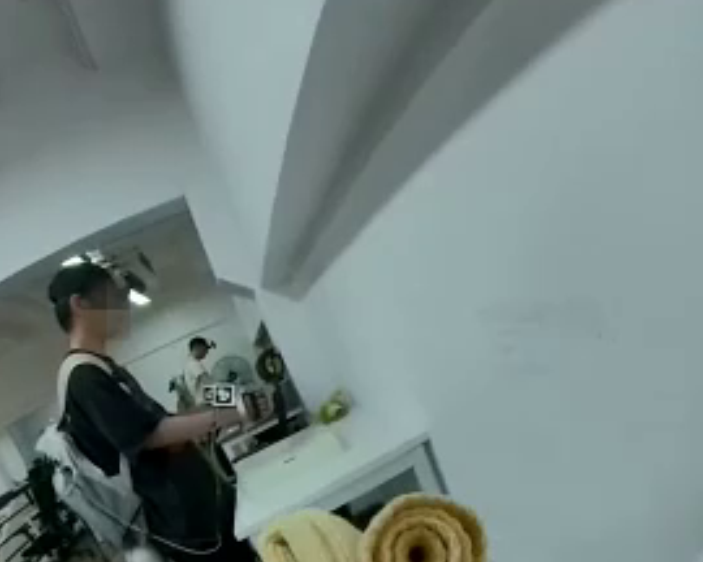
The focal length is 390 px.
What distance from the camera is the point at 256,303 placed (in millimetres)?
2271

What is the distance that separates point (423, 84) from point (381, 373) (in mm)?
902

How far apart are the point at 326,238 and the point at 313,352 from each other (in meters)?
0.973

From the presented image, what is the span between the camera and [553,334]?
0.503 m

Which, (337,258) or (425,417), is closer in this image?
(425,417)

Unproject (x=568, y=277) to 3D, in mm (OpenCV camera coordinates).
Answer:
(267, -17, 456)

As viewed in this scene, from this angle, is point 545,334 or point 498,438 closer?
point 545,334

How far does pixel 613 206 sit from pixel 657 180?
60 mm

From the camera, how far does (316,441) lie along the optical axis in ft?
4.678

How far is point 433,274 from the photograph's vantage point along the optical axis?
78.1 cm

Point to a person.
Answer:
(123, 446)

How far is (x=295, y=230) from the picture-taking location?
4.498 ft

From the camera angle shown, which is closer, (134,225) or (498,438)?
(498,438)

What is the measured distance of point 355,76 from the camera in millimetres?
645

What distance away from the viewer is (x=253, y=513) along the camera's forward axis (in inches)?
37.83

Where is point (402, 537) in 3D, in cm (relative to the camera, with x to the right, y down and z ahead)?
(1.1, 6.0, 7.8)

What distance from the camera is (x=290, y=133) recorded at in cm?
74.6

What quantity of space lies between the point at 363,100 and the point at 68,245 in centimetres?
221.8
